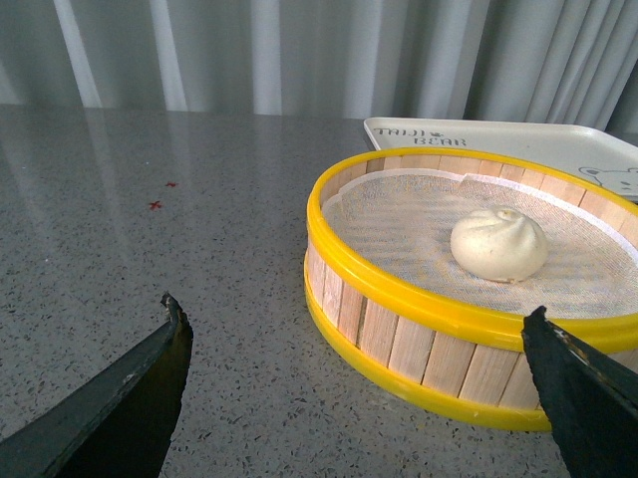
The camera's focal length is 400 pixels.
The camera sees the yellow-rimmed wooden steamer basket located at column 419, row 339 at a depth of 0.185 meters.
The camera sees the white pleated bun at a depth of 0.241 meters.
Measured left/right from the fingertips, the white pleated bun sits 0.101 meters to the right.
